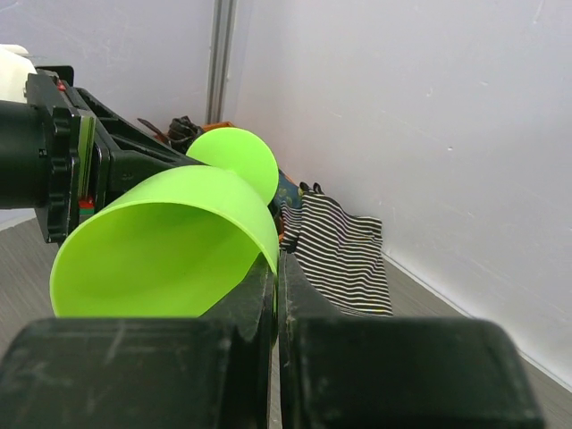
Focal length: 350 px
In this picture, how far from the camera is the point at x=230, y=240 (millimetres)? It's roughly 184 mm from the lens.
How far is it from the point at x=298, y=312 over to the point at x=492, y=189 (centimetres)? ~54.0 cm
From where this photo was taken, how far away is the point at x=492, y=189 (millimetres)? About 519 mm from the camera.
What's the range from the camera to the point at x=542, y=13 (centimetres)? Around 40.7 cm.
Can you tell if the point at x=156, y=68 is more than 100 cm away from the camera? no
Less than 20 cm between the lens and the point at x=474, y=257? no
